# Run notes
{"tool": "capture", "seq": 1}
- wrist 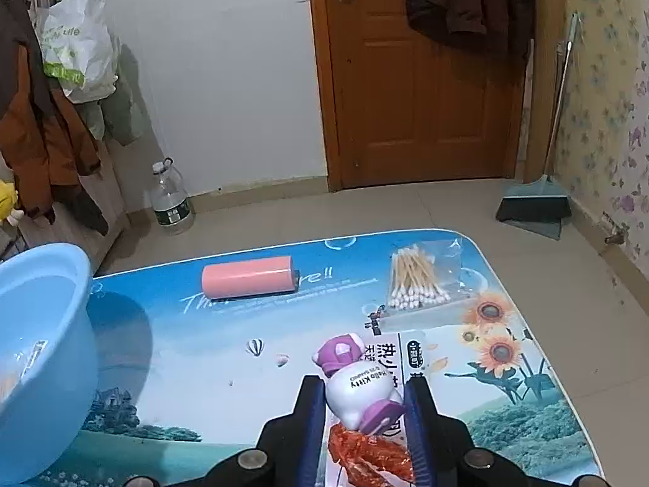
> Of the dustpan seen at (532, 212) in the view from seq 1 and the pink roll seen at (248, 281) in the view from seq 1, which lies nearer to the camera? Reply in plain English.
The pink roll is nearer the lens.
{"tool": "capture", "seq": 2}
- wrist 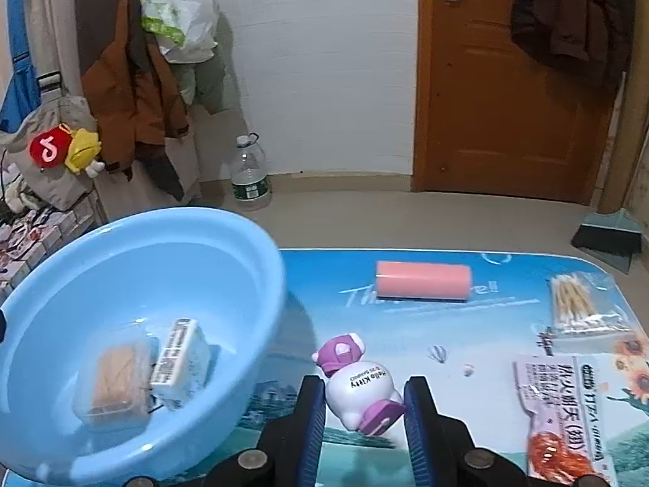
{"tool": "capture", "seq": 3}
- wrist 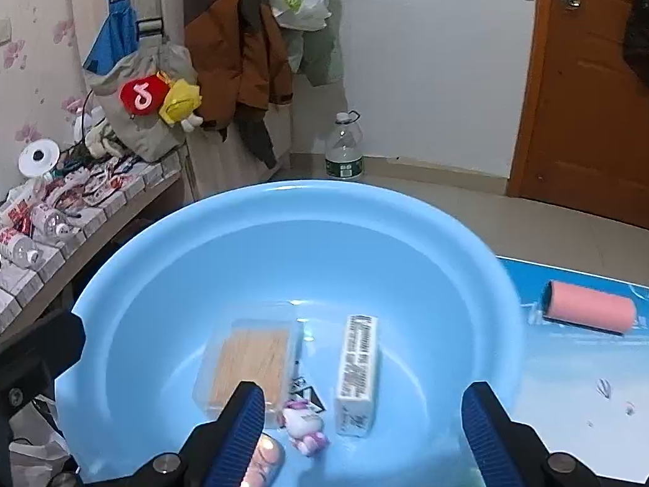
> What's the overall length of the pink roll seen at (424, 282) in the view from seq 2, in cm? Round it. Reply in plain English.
9 cm end to end.
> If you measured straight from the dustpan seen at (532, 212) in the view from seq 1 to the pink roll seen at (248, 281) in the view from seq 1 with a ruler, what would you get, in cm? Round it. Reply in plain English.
The distance is about 131 cm.
